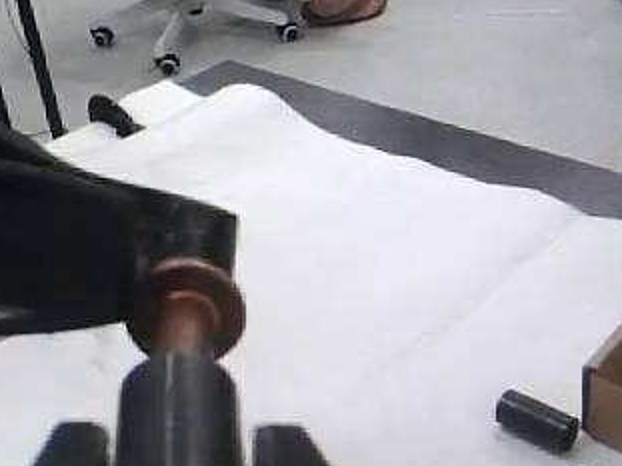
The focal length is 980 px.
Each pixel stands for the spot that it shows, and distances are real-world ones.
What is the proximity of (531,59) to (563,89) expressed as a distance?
7.46 inches

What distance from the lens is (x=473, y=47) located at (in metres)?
2.658

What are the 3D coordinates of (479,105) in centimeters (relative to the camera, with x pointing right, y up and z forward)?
(38.9, 30.0, 237.8)

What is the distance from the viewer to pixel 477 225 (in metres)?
0.643

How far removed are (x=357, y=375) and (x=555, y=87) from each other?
6.550ft

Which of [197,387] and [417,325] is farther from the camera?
[417,325]

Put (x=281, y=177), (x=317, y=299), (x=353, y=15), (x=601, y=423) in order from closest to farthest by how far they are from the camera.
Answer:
(x=601, y=423) < (x=317, y=299) < (x=281, y=177) < (x=353, y=15)

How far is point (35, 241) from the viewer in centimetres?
15.3

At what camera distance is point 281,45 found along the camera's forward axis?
2.813 metres

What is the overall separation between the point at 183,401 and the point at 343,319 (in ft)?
1.511

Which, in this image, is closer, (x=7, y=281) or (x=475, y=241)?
(x=7, y=281)

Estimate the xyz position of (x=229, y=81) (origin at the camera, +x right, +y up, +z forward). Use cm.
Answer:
(-7.2, 13.4, 86.5)

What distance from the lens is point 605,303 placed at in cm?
56.8

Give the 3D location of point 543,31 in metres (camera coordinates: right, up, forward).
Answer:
(0.603, 0.532, 2.699)

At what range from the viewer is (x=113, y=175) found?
2.391 feet

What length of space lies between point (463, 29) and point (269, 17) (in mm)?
549

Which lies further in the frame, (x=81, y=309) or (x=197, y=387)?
(x=81, y=309)

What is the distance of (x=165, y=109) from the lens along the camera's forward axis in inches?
32.36

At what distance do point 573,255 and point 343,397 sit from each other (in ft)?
0.582

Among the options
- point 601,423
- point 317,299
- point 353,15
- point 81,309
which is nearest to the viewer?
point 81,309

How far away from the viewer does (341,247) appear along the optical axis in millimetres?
637

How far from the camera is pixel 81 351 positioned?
22.41 inches

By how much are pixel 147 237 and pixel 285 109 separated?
0.595 meters
